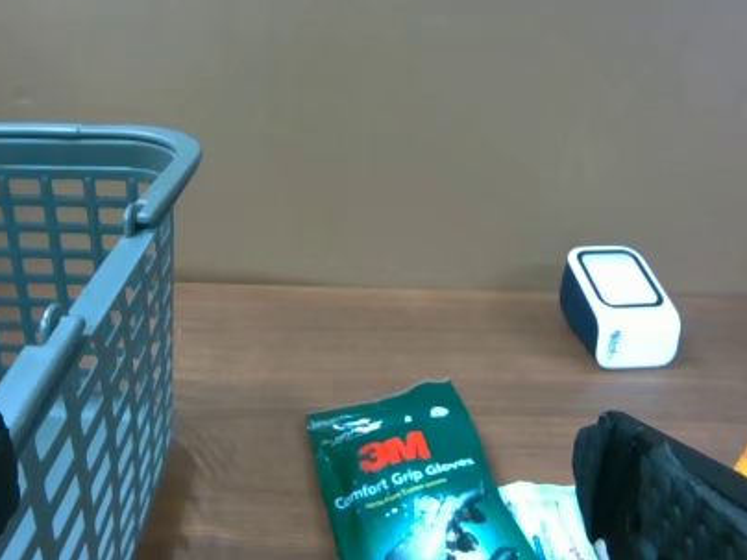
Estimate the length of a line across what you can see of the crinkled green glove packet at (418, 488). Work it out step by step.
Physical size ≈ 12.7 cm
Opposite edges: (329, 513), (489, 469)
Apparent size = √((489 - 329)² + (513 - 469)²) = 166 px
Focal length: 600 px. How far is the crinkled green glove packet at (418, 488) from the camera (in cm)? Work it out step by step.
Depth = focal length · physical size / apparent size = 600 · 12.7 / 166 = 45.9 cm
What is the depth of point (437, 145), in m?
0.703
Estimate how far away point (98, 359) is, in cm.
26.4
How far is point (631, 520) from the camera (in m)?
0.085
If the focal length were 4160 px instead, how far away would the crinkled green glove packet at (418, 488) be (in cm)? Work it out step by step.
Depth = focal length · physical size / apparent size = 4160 · 12.7 / 166 = 318.3 cm
